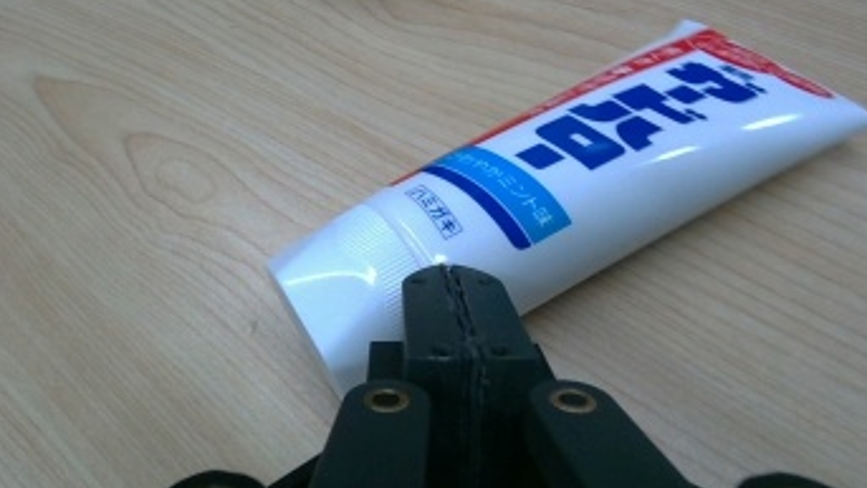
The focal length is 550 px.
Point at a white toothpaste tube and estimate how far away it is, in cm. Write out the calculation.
Location: (698, 117)
Endpoints: (528, 112), (610, 263)
Size in the image = √((610 - 528)² + (263 - 112)²) = 172 px
Actual size ≈ 4.3 cm
Distance = focal length × actual size / size in the image = 550 × 4.3 / 172 = 13.8 cm
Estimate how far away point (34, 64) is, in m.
0.21
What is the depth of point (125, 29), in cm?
21.5
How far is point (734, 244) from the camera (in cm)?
14.1
